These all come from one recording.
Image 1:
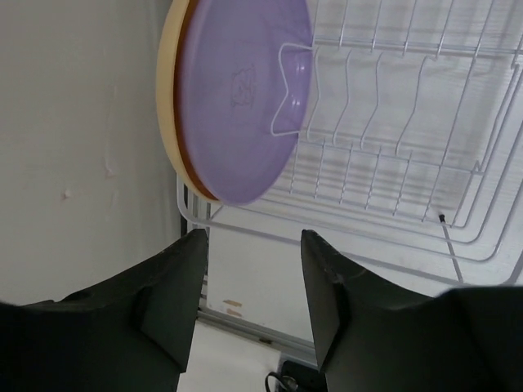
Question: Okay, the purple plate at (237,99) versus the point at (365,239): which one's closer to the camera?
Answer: The purple plate at (237,99)

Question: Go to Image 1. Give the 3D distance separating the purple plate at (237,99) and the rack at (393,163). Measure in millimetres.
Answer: About 194 mm

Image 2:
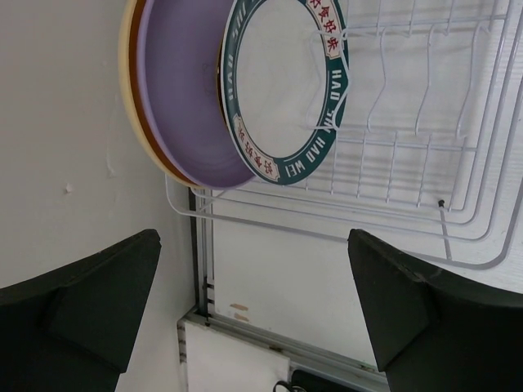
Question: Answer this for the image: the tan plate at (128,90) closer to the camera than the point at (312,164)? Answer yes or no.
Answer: Yes

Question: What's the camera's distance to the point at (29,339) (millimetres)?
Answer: About 70 mm

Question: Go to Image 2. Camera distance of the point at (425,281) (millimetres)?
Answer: About 83 mm

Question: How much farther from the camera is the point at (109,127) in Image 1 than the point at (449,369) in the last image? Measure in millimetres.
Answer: 277 mm

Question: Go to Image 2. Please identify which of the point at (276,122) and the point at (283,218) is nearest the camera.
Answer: The point at (276,122)

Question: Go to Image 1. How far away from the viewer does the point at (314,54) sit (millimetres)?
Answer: About 348 mm

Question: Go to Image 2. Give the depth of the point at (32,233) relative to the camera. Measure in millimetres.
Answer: About 311 mm

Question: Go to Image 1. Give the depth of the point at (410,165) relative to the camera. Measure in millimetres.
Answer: About 354 mm

